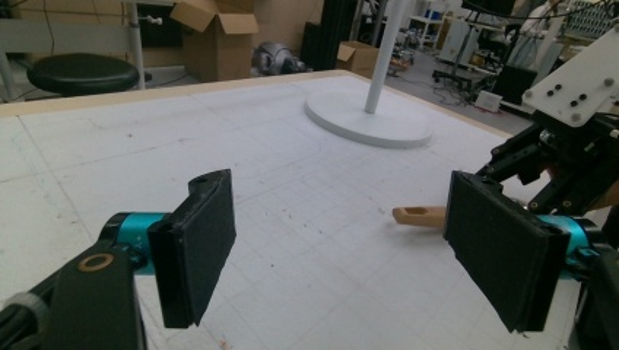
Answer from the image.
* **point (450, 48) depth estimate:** 3.75m
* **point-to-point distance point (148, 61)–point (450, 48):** 3.27m
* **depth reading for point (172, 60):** 2.49m
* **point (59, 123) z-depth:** 0.35m
